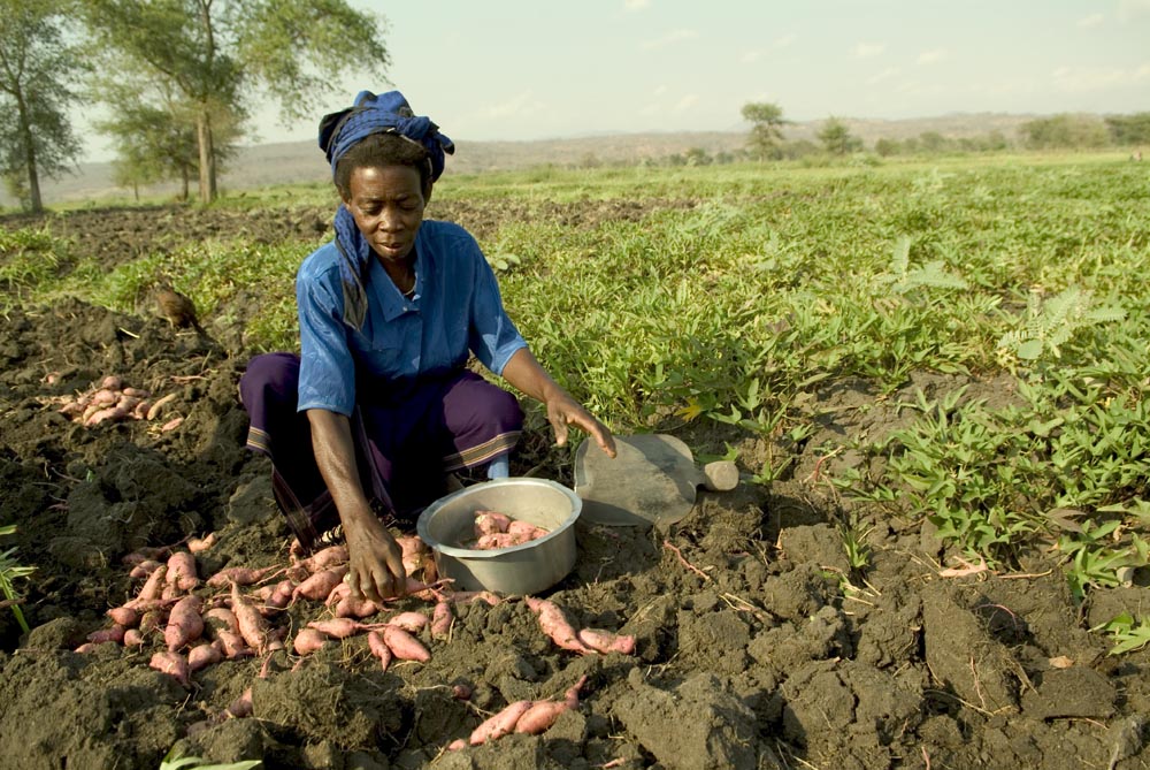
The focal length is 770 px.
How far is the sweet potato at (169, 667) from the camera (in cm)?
186.2
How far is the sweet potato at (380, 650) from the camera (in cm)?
187.8
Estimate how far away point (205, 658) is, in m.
1.908
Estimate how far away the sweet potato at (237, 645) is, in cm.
197.2
